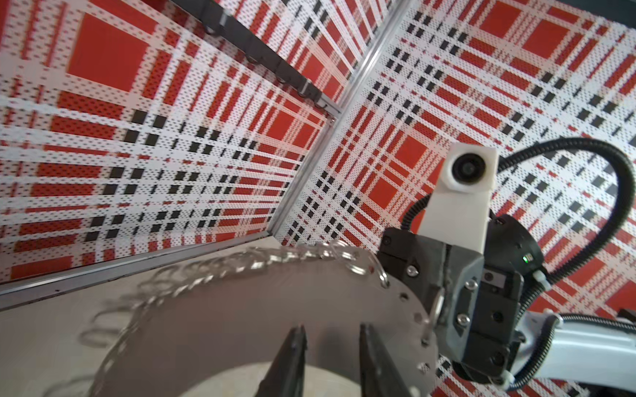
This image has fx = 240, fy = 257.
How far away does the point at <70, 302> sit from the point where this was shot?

Approximately 39.9cm.

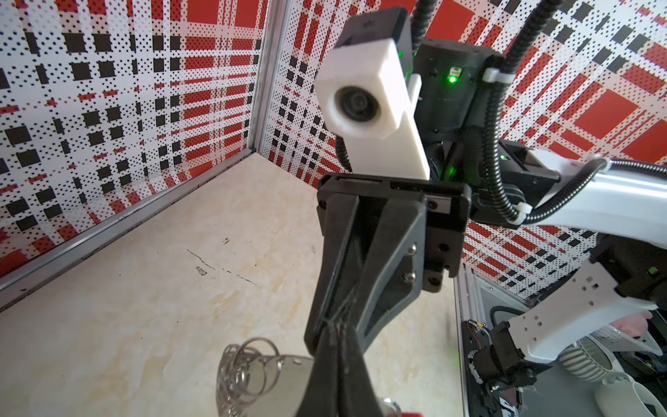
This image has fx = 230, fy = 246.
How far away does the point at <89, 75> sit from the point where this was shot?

Approximately 32.2cm.

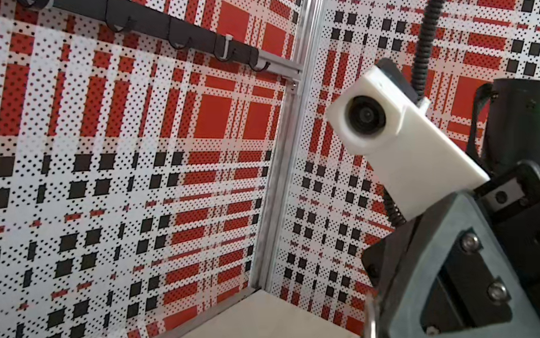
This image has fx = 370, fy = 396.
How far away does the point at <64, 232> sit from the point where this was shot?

Approximately 56.6cm.

